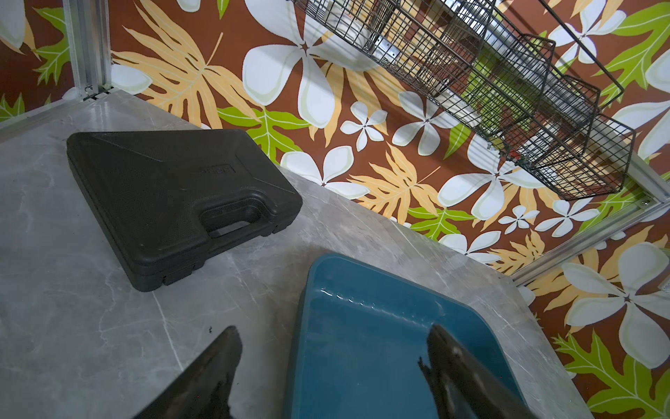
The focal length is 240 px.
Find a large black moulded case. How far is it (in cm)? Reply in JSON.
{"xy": [168, 185], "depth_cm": 27.7}
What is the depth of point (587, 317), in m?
0.626
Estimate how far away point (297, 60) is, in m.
0.426
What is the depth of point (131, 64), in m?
0.434
